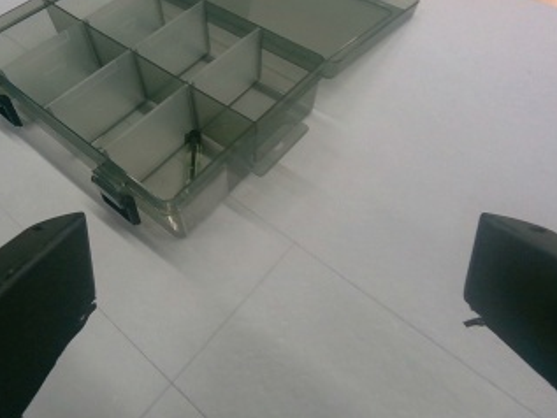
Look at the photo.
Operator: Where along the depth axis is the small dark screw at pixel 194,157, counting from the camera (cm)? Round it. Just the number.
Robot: 23
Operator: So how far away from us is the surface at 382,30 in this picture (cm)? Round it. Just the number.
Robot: 29
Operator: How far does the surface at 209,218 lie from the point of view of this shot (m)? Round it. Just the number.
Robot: 0.21
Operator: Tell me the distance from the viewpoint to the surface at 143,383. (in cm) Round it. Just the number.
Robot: 17
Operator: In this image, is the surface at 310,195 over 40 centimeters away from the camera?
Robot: no
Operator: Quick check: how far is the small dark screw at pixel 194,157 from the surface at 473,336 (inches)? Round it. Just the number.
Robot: 7
